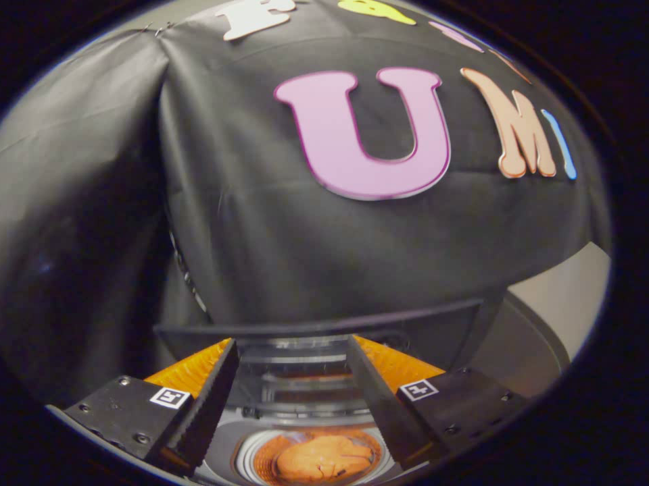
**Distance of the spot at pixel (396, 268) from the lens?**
approximately 39.3 centimeters

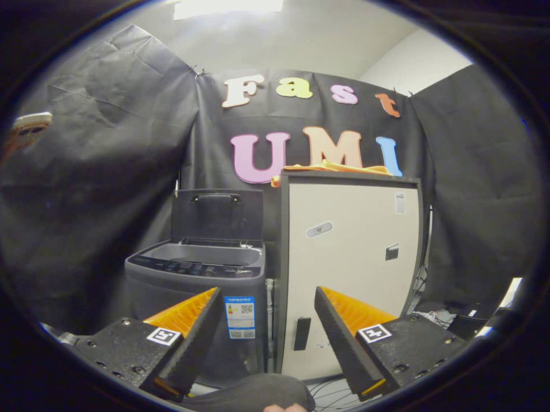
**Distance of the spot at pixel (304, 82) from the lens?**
approximately 95.2 centimeters

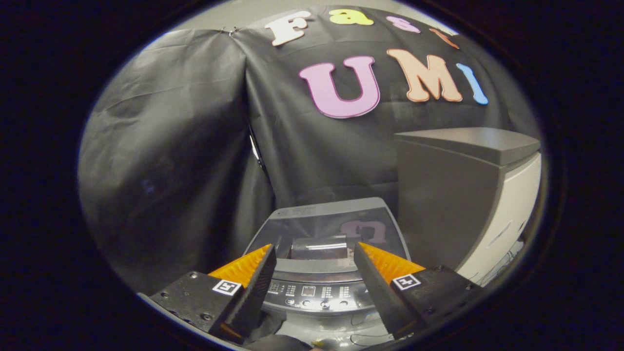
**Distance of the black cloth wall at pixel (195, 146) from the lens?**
approximately 33.5 centimeters

